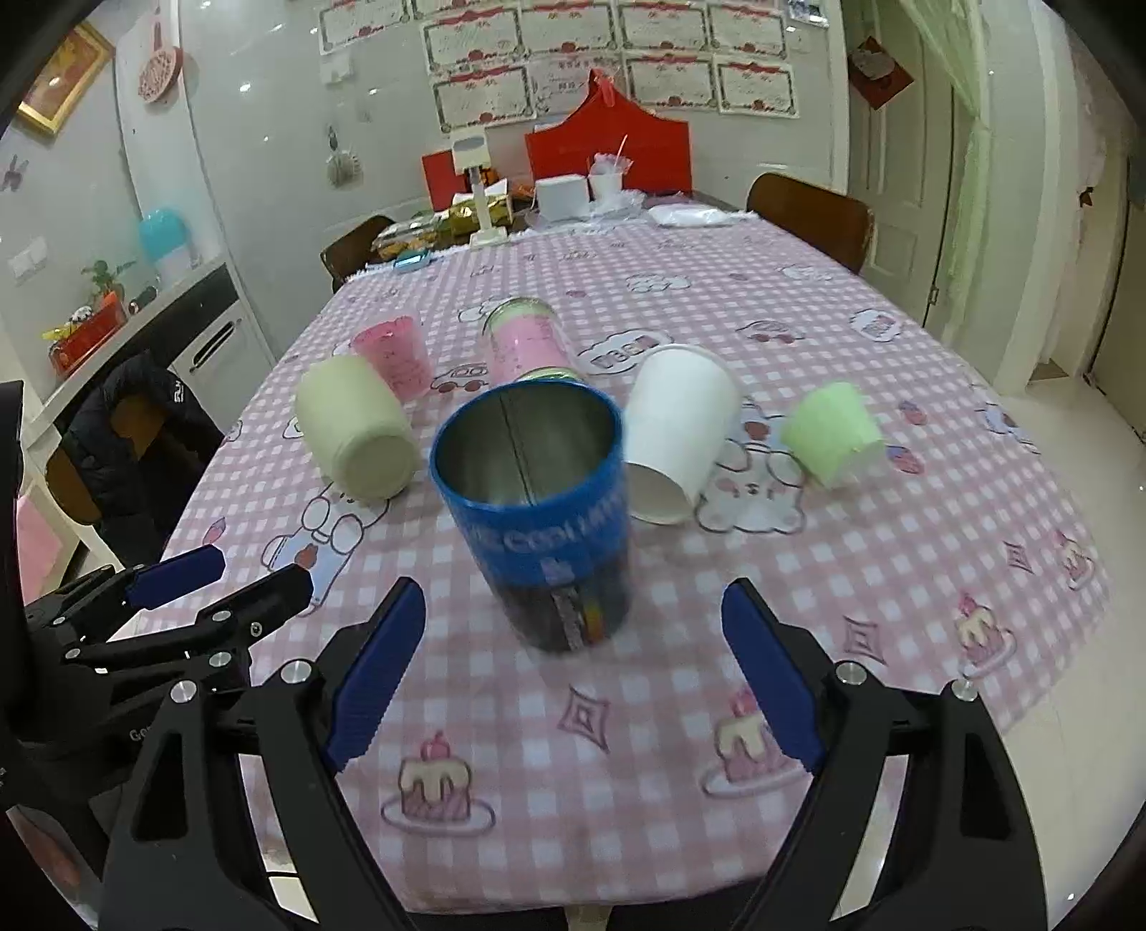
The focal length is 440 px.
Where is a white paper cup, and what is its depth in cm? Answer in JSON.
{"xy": [682, 409], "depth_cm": 23.3}
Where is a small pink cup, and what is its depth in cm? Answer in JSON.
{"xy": [392, 347], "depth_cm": 34.1}
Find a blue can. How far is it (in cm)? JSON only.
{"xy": [527, 467], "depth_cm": 17.8}
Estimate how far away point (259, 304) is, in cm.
121.4
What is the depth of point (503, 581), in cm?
15.7
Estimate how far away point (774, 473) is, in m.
0.268
